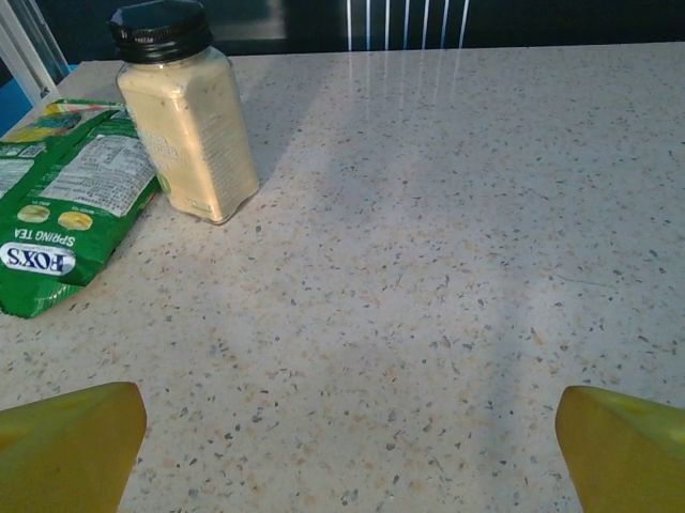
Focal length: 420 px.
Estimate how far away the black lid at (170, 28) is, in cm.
18.3
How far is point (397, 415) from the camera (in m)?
0.165
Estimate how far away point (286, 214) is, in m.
0.249
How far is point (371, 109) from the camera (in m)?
0.327
